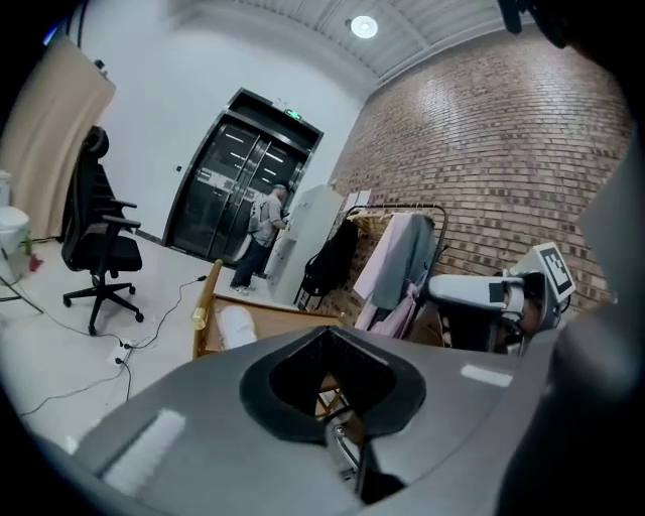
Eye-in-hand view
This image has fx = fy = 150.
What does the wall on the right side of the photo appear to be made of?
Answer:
Brick
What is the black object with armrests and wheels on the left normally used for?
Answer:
Sitting at a desk
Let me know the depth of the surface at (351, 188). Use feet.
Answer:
7.0 feet
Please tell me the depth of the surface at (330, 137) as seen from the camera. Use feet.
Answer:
9.1 feet
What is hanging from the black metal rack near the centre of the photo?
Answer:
Clothes on hangers
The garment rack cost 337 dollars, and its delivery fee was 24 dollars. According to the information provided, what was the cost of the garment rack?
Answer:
The garment rack cost 337 dollars.
